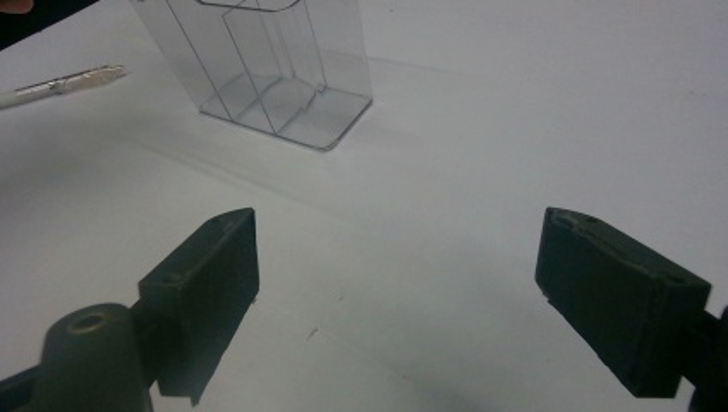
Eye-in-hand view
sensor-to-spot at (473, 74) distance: 25.7 centimeters
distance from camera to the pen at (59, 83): 33.4 centimeters
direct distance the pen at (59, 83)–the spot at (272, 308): 32.5 centimeters
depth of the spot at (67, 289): 19.6 centimeters
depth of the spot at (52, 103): 33.3 centimeters
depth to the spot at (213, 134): 26.3 centimeters
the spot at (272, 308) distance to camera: 17.0 centimeters
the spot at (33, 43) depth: 43.5 centimeters
